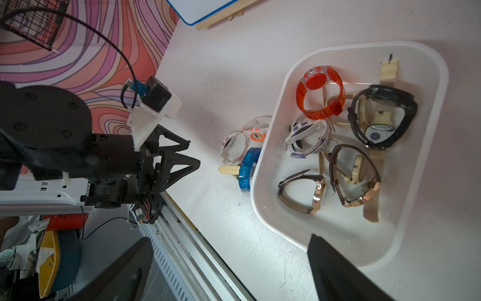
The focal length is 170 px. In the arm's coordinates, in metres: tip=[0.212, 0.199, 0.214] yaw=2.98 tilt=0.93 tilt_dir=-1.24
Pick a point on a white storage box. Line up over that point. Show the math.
White storage box: at (366, 241)
Spot straight below the gripper: (302, 224)
Offset right in the image ~ 0.072 m
Offset up in the image ~ -0.016 m
Image right, in the arm's axes = (cos(yaw), sin(yaw)) = (cos(2.98), sin(2.98)) = (-0.987, 0.161)
Image up, in the arm's axes = (-sin(yaw), cos(yaw)) = (-0.161, -0.987)
Move = offset right * image right + offset up * image up = 0.072 * (-0.987, 0.161) + (-0.016) * (-0.161, -0.987) = (-0.068, 0.027) m
New position = tip + move = (0.212, 0.199) + (-0.068, 0.027) = (0.144, 0.226) m
Length of the move = sqrt((-0.068)**2 + 0.027**2) = 0.073 m
Lined up already (within 0.02 m)? 0.073 >= 0.02, so no
